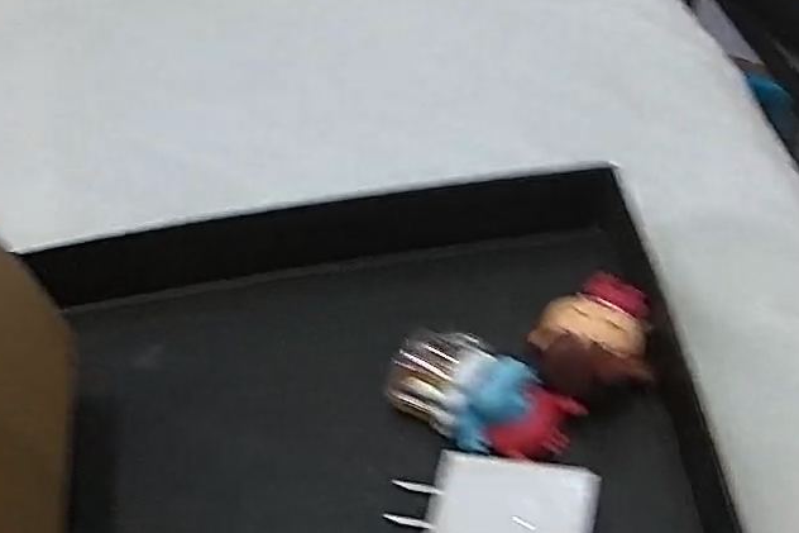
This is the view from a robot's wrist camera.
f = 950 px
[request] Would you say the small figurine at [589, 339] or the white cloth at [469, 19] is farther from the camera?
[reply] the white cloth
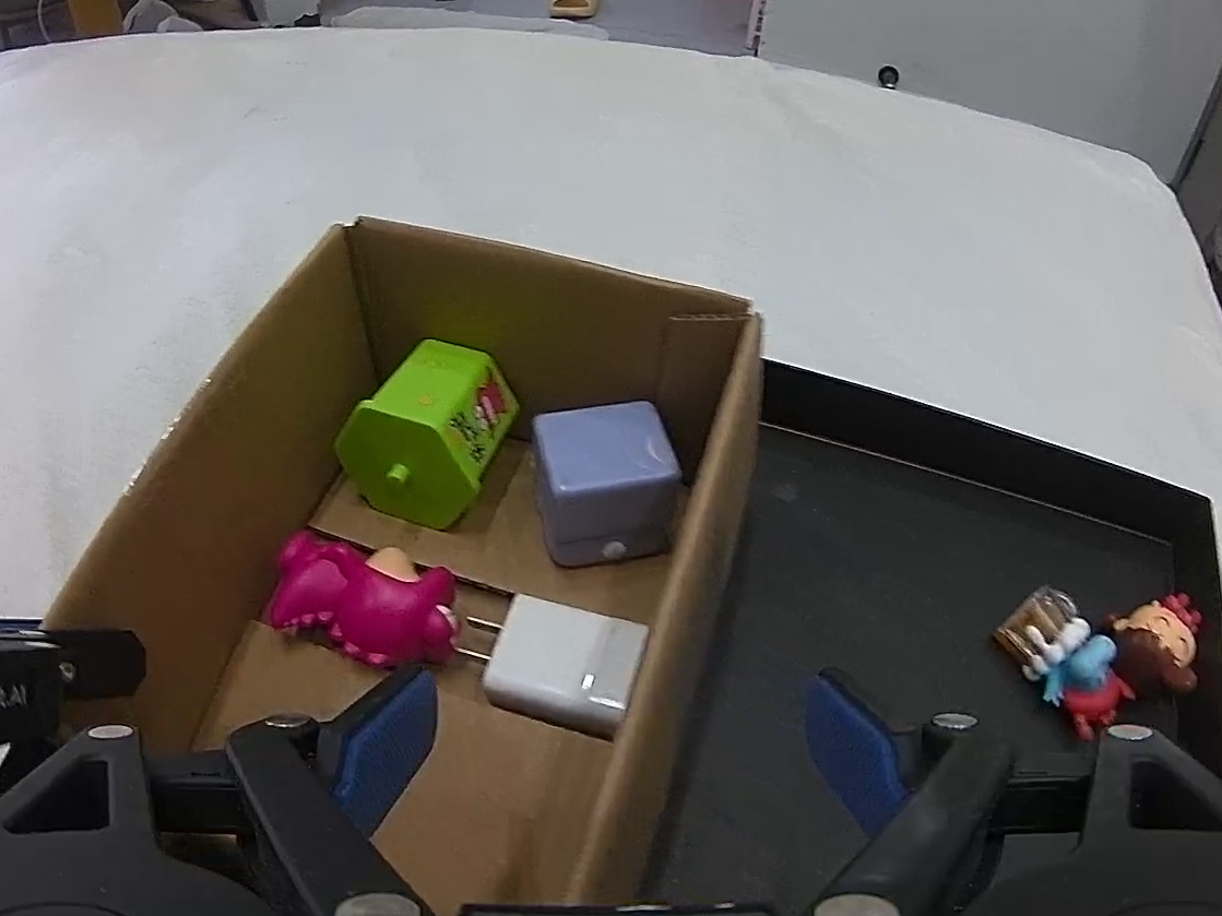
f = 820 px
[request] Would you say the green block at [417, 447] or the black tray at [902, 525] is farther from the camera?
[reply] the black tray
